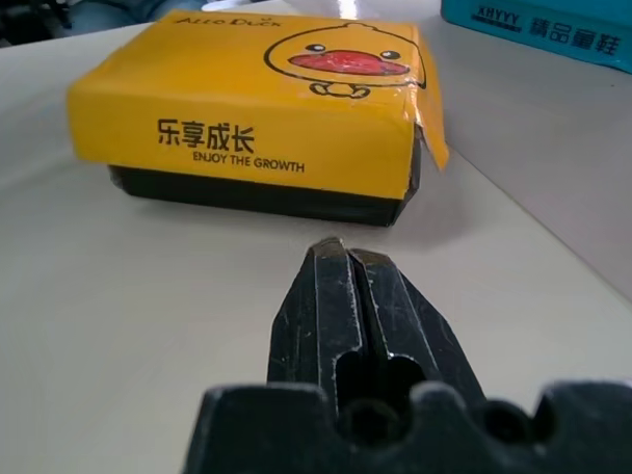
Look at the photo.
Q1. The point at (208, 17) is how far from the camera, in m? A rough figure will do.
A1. 0.27 m

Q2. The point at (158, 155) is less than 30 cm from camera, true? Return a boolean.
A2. true

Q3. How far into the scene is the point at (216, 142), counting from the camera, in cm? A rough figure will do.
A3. 19 cm

